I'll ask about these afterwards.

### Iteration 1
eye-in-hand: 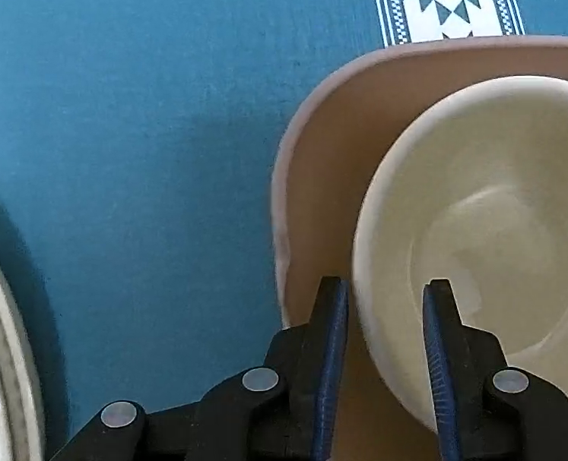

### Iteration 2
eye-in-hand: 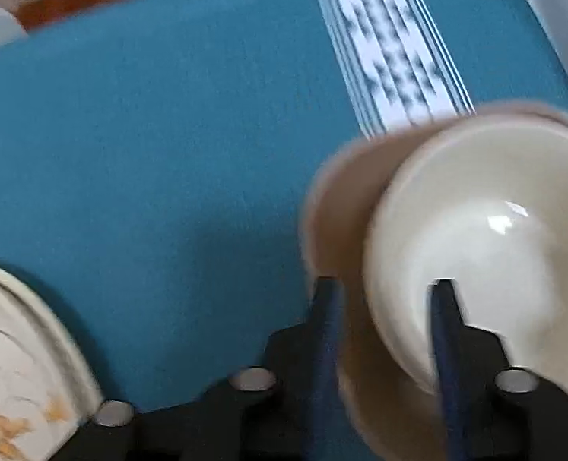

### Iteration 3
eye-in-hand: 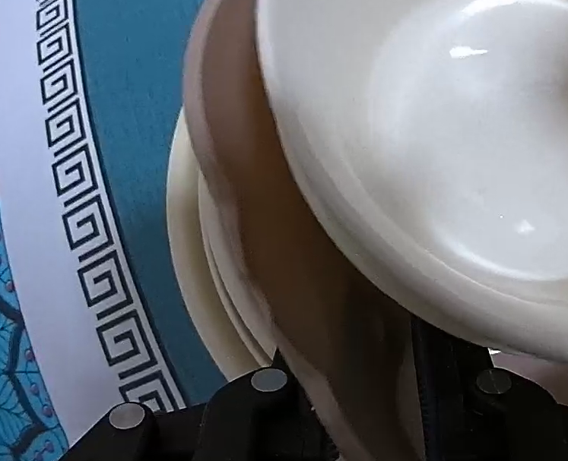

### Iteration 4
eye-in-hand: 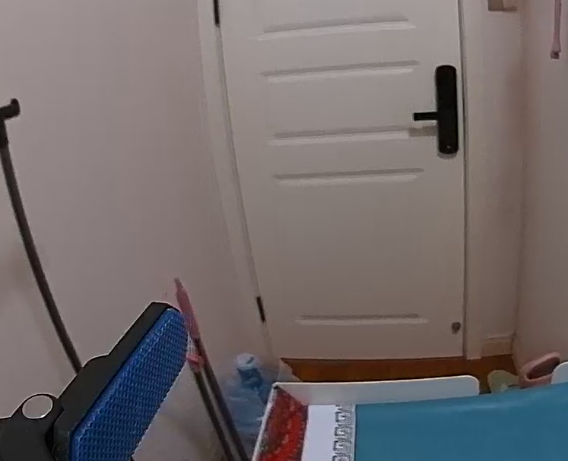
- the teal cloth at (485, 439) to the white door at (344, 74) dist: 106 cm.
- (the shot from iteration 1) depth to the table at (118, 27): 20 cm.
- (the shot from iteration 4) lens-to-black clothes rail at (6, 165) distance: 49 cm.
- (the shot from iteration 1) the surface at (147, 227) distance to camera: 19 cm.
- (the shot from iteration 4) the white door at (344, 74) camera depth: 127 cm.
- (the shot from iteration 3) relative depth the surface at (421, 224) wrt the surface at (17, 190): -8 cm.
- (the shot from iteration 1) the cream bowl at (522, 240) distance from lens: 15 cm.
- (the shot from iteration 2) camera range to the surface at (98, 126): 26 cm.
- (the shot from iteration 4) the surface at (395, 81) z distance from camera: 125 cm.
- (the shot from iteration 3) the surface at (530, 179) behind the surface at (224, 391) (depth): 2 cm.
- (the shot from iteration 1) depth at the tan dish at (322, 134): 13 cm.
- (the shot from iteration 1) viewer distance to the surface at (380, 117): 13 cm.
